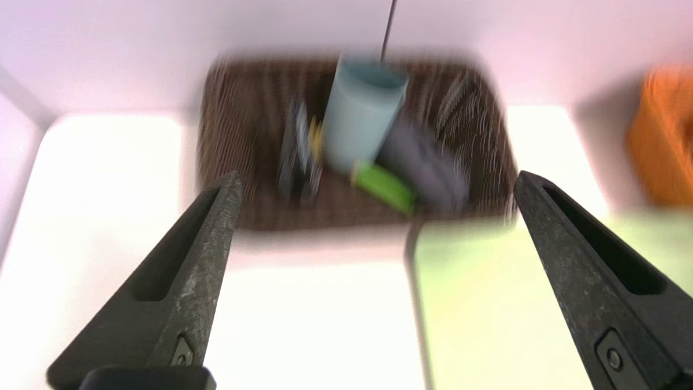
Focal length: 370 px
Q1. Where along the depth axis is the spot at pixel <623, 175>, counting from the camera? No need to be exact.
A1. 48 cm

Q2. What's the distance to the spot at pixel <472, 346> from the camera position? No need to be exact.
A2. 38 cm

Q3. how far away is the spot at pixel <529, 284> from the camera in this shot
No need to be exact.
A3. 41 cm

